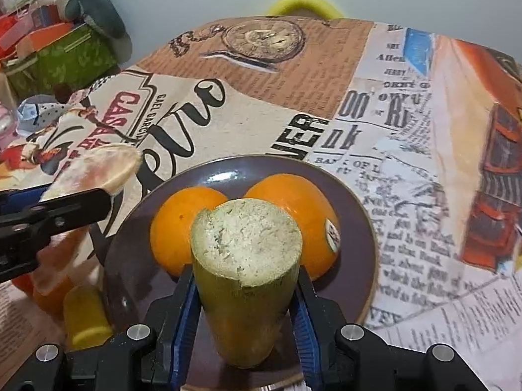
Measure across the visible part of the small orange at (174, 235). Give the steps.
Actual size ≈ 5.9 cm
Edges: (158, 263), (203, 186)
Apparent size = √((203 - 158)² + (263 - 186)²) = 89 px
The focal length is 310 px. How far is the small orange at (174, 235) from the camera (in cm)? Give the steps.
Distance = focal length · actual size / apparent size = 310 · 5.9 / 89 = 20.6 cm
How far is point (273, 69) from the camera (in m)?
0.404
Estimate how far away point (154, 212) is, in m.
0.250
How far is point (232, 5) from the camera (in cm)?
111.0
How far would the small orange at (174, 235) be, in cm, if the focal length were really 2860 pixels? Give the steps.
Distance = focal length · actual size / apparent size = 2860 · 5.9 / 89 = 189.6 cm
